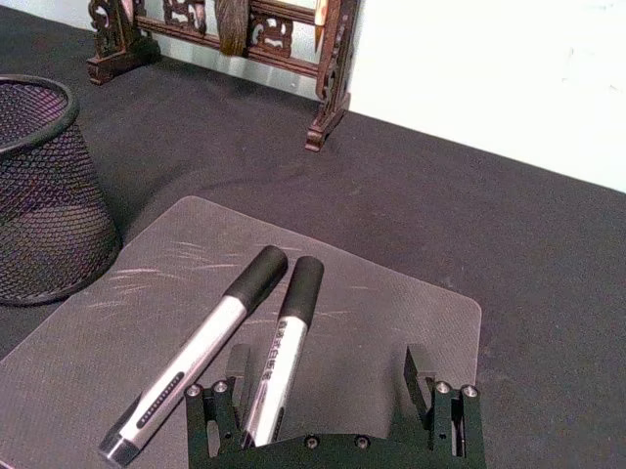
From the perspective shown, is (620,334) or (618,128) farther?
(618,128)

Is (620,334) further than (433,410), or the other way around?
(620,334)

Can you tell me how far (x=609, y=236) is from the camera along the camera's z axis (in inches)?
12.58

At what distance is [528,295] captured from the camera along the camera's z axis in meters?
0.264

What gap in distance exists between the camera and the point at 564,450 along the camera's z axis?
0.635ft

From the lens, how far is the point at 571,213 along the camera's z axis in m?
0.337

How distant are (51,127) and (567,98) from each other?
395 mm

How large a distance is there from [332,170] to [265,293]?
15.2 centimetres

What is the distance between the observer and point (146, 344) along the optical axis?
20.8 cm

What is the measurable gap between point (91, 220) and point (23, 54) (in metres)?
0.364

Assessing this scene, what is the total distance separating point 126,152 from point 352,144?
20.7cm

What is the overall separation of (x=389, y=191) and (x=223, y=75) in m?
0.263

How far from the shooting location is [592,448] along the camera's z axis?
196 millimetres

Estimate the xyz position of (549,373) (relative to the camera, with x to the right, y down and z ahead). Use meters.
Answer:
(0.139, 0.081, 0.223)

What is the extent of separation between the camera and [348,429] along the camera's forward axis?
18.9cm

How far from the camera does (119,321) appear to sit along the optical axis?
8.48 inches

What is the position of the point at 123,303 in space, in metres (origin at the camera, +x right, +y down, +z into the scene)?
(-0.109, 0.040, 0.224)

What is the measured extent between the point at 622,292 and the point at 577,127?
0.163 meters

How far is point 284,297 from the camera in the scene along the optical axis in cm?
24.0

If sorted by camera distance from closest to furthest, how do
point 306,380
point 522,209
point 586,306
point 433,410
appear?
1. point 433,410
2. point 306,380
3. point 586,306
4. point 522,209

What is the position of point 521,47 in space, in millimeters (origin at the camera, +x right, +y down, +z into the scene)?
(185, -164, 333)

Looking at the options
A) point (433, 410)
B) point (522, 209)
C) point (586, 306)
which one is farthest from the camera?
point (522, 209)
